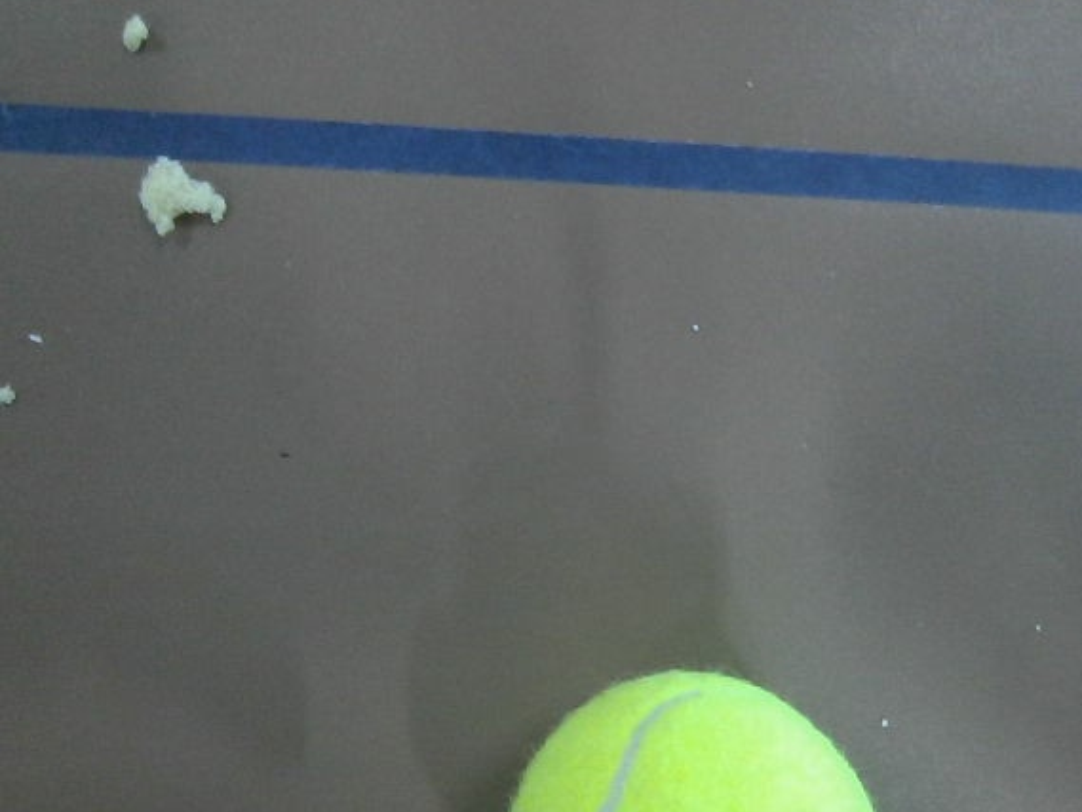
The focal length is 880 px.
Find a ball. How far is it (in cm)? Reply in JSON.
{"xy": [696, 799], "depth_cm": 13.4}
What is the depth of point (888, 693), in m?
0.192
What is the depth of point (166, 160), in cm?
17.8
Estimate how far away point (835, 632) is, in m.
0.191
